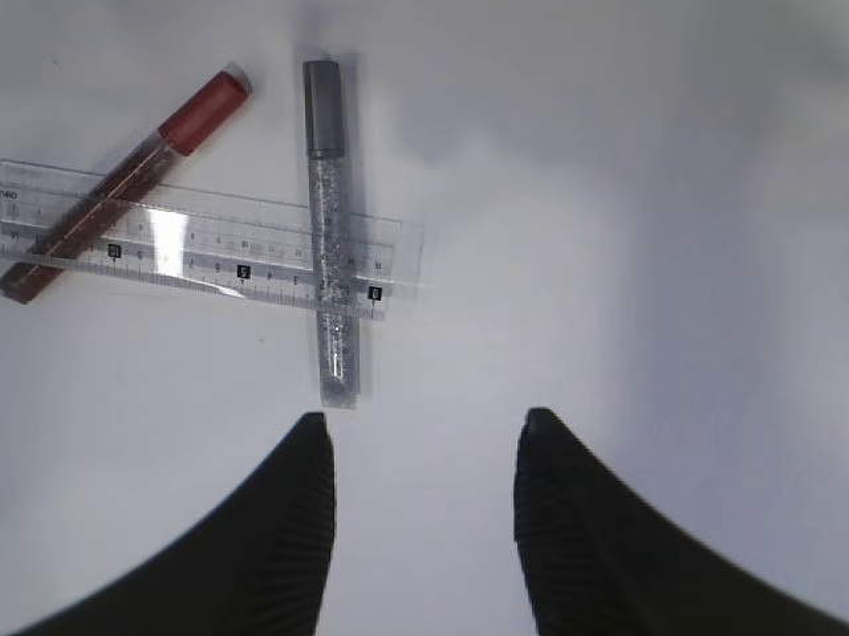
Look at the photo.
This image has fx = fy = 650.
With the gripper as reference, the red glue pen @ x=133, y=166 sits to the left.
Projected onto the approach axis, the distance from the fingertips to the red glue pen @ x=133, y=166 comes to 14.2 centimetres.
